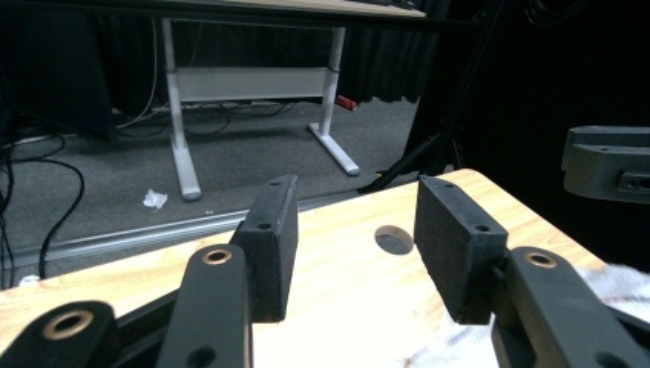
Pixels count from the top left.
Prompt: What's the camera depth reading for point (328, 269) (cm)? No need to be exact. Write numbers in words.
Response: Thirty-seven centimetres

Prompt: Could you estimate how far point (209, 313) is from the camera (cm)? No need to be exact. Write numbers in words.
Response: Five centimetres

Prompt: What is the distance between the camera and point (100, 114) (cm)? No need to be exact. Write numbers in words.
Response: One hundred twenty-five centimetres

Prompt: Tell me the distance between the camera and point (405, 42). (in cm) No need to be exact. Write numbers in words.
Response: Two hundred twenty-three centimetres

Prompt: How far off is point (471, 43) from whoever took this picture (cm)? No need to be exact. Write numbers in words.
Response: One hundred twenty-four centimetres

